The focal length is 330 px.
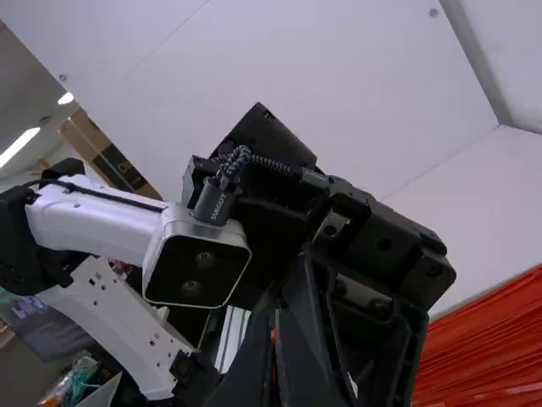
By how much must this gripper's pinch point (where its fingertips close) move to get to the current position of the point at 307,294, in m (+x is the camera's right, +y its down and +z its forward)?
(0.014, 0.001, 0.040)

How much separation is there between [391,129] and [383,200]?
6.97 inches

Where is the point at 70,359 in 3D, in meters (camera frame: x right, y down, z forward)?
(-1.654, 1.244, 2.699)

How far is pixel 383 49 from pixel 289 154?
0.623m

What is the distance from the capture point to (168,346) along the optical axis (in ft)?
1.370

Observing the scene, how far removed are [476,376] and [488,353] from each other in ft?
0.105

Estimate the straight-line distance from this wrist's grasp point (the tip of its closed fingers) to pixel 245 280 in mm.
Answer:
84

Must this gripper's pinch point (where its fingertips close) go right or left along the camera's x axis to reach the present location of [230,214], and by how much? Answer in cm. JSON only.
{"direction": "left", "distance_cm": 2.0}

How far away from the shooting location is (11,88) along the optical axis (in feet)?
10.589

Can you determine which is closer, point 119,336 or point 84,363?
point 119,336

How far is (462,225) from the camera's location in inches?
23.41

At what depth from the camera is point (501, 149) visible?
69.5 cm

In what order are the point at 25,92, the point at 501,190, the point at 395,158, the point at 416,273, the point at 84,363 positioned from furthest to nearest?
1. the point at 25,92
2. the point at 84,363
3. the point at 395,158
4. the point at 501,190
5. the point at 416,273

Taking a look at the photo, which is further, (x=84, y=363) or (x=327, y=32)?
(x=84, y=363)

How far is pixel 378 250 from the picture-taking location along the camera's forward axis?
15.5 cm

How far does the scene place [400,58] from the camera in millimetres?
719

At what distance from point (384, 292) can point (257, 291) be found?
0.068 metres

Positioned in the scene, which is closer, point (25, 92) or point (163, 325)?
point (163, 325)

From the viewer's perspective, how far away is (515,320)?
403 millimetres

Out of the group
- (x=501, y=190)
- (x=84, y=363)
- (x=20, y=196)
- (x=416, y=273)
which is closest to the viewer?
(x=416, y=273)

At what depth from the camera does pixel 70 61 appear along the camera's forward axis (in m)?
0.739

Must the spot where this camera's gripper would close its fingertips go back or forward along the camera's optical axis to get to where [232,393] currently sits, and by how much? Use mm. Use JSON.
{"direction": "back", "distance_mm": 39}

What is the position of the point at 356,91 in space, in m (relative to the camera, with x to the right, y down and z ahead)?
(0.189, -0.262, 0.746)

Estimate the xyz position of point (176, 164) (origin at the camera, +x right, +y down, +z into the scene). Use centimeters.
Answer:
(-23.7, -10.7, 82.4)

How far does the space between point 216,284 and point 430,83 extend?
0.759 meters

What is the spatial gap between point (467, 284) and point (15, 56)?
3861 millimetres

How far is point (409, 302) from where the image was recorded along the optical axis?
15.1 cm
